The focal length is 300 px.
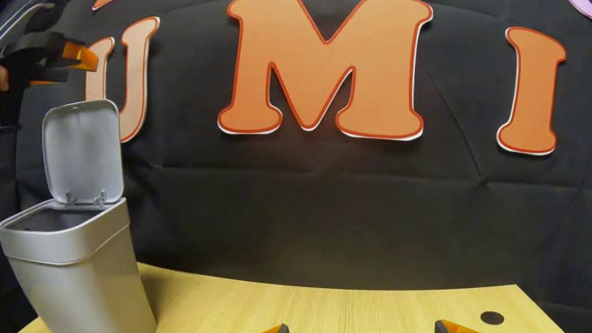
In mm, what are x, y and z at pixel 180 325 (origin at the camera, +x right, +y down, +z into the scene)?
(-231, 315, 444)

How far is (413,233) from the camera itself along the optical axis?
1.676 feet

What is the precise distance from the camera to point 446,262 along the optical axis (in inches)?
20.23

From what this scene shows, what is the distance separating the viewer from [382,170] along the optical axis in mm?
493

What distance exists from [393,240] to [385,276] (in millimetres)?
96

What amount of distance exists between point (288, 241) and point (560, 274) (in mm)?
676

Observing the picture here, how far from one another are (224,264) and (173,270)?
15.6 cm

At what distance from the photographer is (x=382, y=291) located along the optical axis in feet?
1.814

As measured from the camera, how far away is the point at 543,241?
0.459m

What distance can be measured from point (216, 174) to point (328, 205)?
221mm

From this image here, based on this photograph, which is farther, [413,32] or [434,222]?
[434,222]

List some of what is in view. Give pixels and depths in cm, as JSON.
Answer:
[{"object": "table", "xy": [360, 311], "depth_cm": 48.9}]

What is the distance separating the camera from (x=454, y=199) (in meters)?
0.481

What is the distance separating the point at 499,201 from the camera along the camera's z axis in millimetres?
464

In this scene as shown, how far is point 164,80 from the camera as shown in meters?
0.520

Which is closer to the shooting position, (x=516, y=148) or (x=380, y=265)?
(x=516, y=148)

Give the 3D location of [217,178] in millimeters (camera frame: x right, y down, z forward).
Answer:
(-148, 20, 551)

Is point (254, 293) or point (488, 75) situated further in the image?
point (254, 293)
